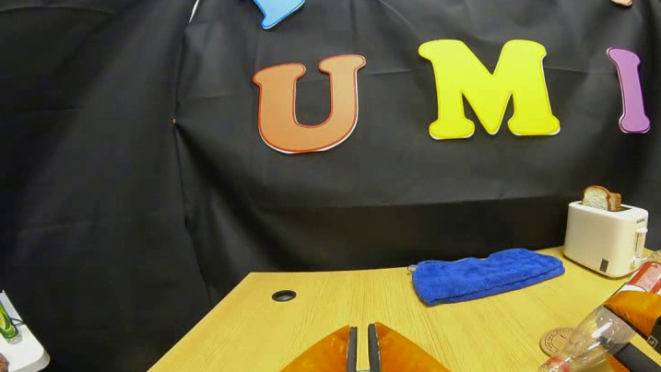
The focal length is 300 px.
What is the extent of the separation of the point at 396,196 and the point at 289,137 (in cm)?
30.8

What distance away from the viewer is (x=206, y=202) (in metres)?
0.780

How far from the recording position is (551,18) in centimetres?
52.9

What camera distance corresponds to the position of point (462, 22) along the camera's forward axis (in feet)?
1.968

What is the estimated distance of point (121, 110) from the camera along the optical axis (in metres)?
0.604

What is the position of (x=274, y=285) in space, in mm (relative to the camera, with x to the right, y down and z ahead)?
(-133, 255, 628)

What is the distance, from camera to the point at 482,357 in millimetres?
291

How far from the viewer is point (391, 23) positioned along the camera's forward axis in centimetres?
65.6

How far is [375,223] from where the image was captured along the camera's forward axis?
0.669m

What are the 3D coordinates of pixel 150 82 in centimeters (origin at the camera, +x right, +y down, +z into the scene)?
(-52.2, -34.2, 68.4)

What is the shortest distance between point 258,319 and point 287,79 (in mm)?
642

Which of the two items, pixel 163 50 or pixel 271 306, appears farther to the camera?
pixel 163 50

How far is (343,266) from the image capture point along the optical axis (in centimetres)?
70.2

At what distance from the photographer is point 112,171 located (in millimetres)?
580

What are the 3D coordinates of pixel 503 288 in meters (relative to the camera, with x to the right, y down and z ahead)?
(0.328, 0.221, 0.460)

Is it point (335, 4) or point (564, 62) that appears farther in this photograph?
point (335, 4)

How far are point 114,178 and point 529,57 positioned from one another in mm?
1086

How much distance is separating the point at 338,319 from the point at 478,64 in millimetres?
706

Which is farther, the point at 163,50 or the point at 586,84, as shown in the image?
the point at 163,50

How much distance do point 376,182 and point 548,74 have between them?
0.554 metres

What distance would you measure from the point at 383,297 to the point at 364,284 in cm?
7.4
